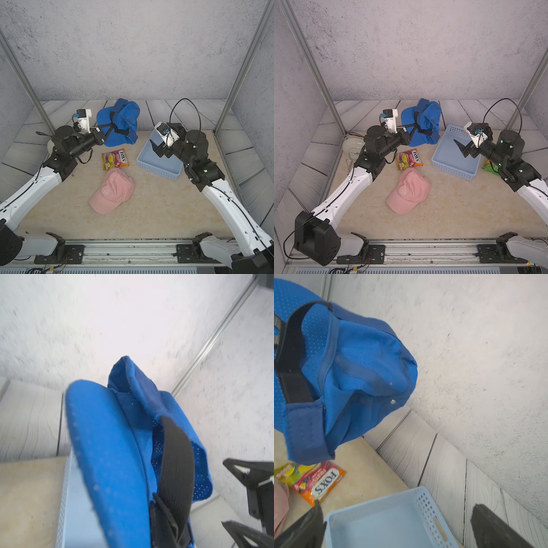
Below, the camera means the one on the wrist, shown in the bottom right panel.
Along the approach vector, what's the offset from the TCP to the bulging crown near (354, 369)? 3.9 in
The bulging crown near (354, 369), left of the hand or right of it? Left
